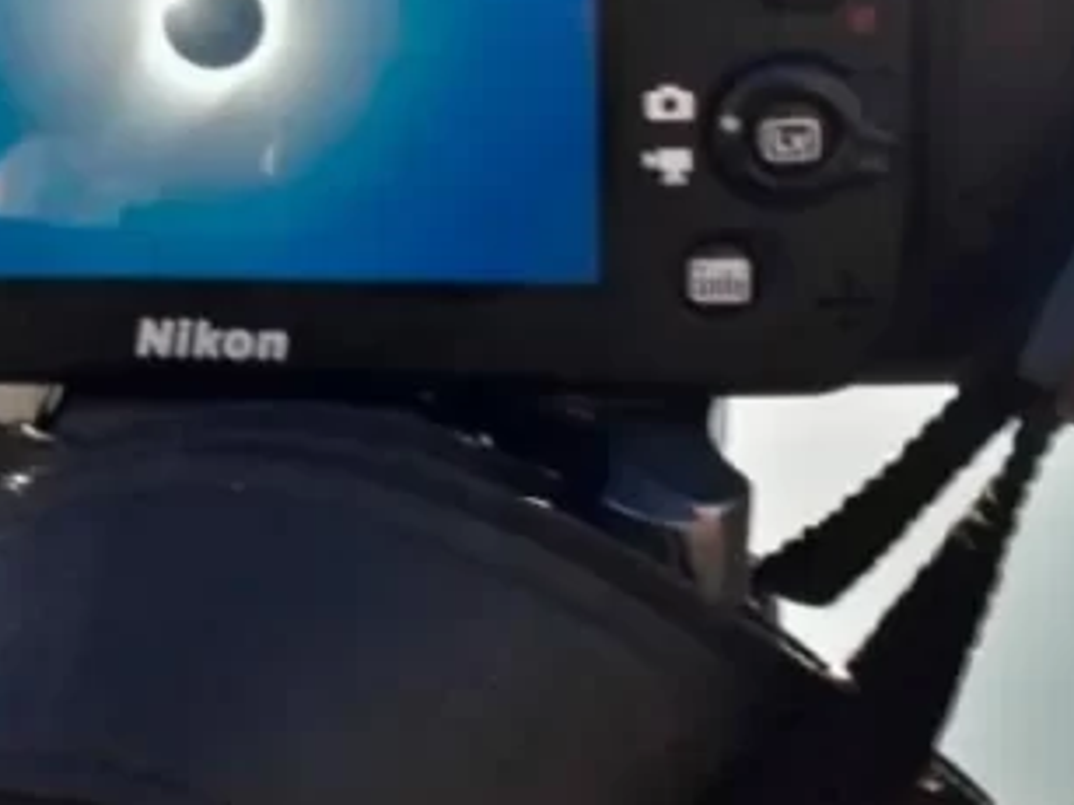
1. depth from camera for the nikon logo text
Report lengths in centimetres.
Around 37.4 centimetres.
2. Along the viewing direction, how far away is the camera rear panel at (540, 131)? Report lengths in centimetres.
Around 36.6 centimetres.
3. Distance of the camera rear panel at (540, 131) relative to the nikon logo text at (208, 341)? Report lengths in centimetres.
Around 3.4 centimetres.
4. What depth would a depth sensor at the camera report for the point at (855, 211)? Report lengths in centimetres.
Around 36.6 centimetres.
